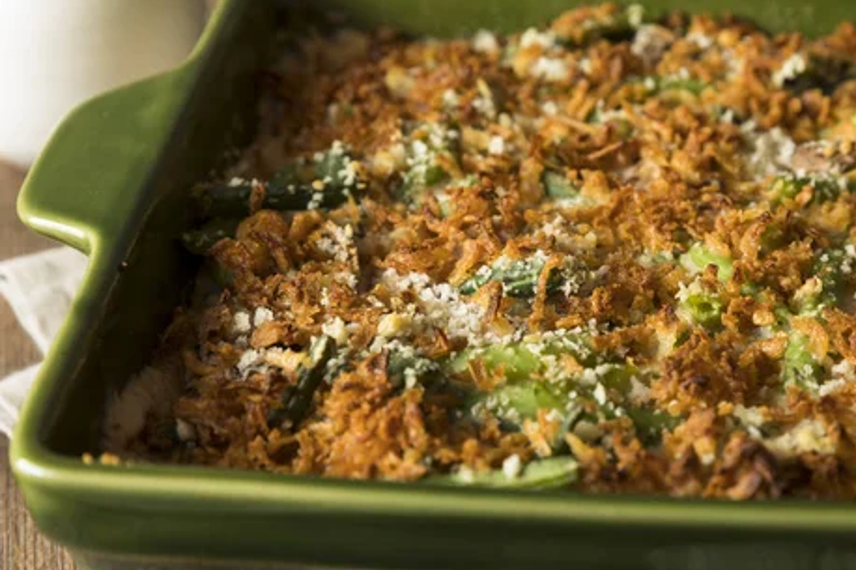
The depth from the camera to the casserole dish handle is 19 inches.
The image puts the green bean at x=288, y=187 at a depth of 20 inches.
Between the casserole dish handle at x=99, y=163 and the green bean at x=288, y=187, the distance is 2 inches.
